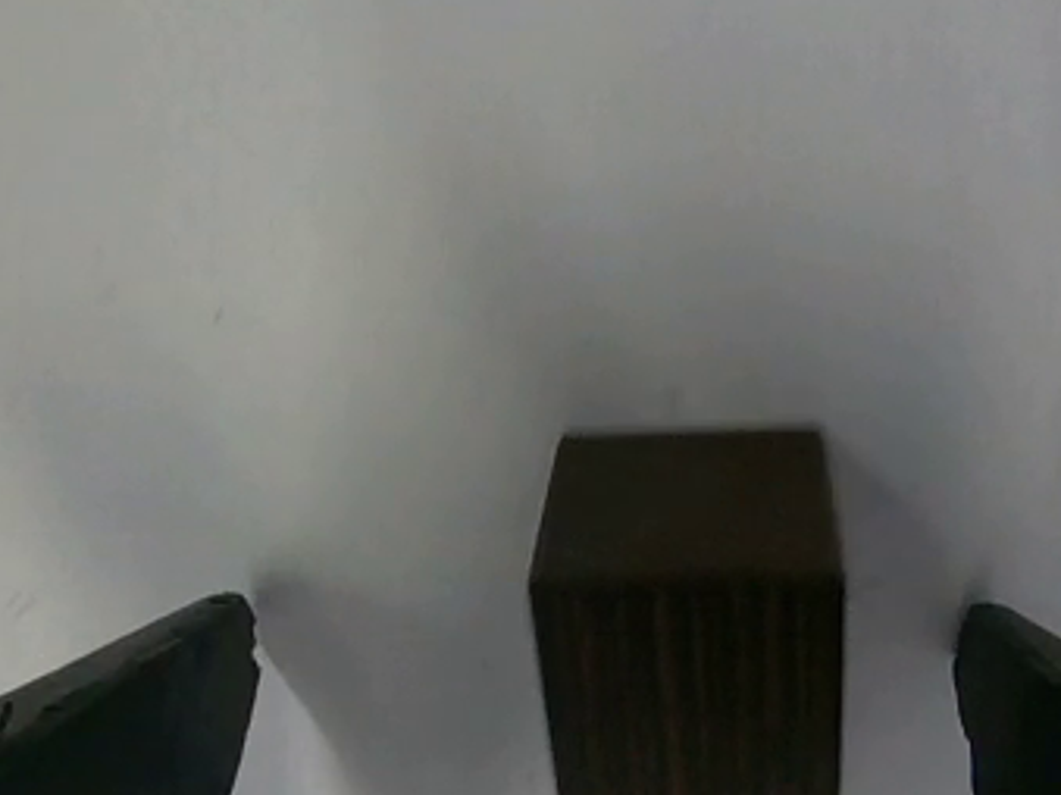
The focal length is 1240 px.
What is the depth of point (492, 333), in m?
0.131
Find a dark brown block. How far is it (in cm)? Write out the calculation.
Pixel: (686, 702)
Opposite edges: (546, 710), (840, 710)
Apparent span = 840 - 546 = 294 px
True span: about 2.8 cm
Distance = focal length * true span / apparent span = 1240 * 2.8 / 294 = 11.8 cm
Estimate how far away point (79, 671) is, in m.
0.115
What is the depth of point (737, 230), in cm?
12.4
